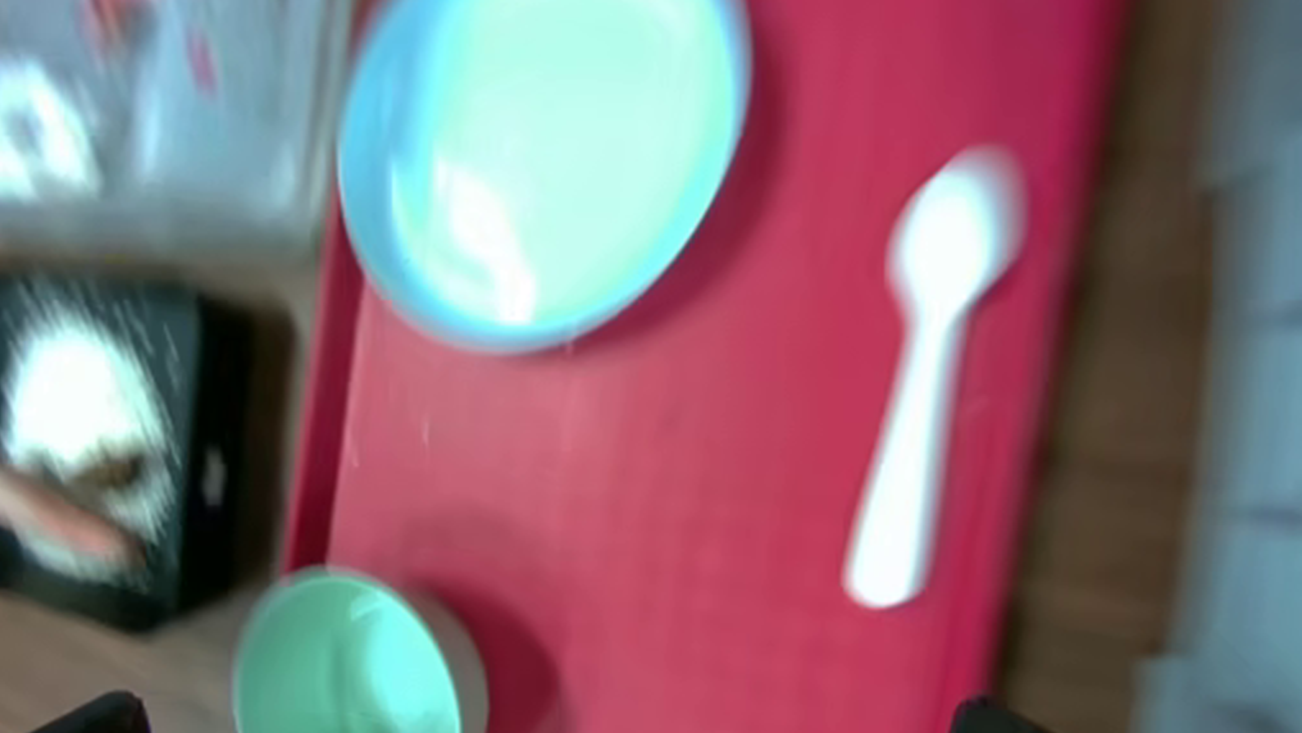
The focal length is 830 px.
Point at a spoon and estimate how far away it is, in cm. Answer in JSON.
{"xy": [921, 380], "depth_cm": 29.1}
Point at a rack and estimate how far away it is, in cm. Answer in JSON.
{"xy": [1275, 357], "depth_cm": 21.6}
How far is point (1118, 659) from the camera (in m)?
0.275
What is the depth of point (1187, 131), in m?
0.269
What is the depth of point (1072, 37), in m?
0.272
